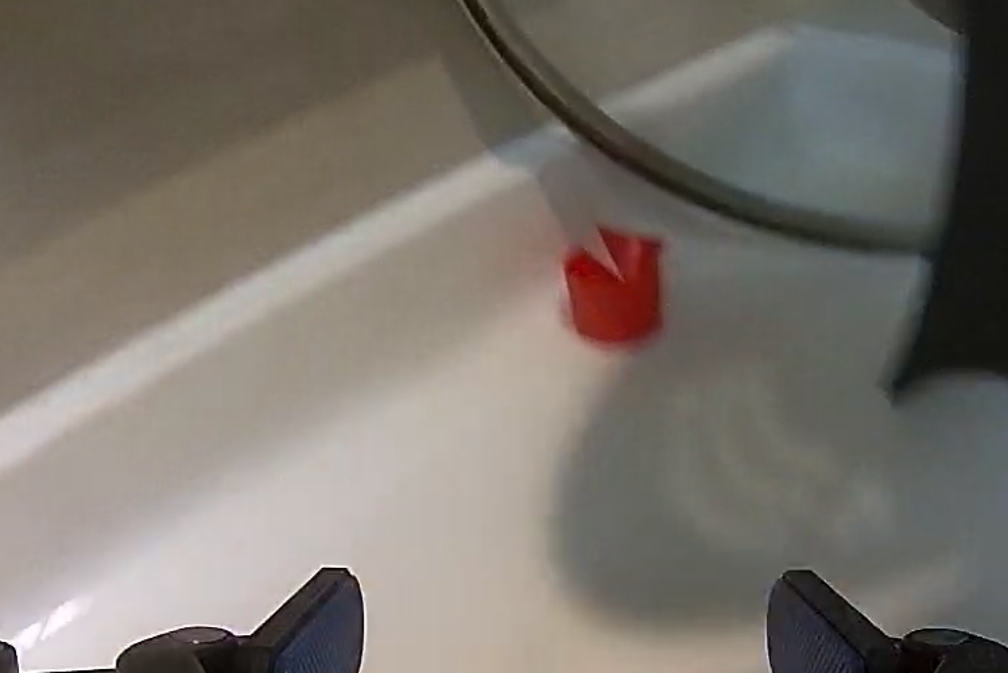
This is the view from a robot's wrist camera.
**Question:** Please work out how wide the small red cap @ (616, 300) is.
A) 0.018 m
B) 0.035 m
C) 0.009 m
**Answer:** B

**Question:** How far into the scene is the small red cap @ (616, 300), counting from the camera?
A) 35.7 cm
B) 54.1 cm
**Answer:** A

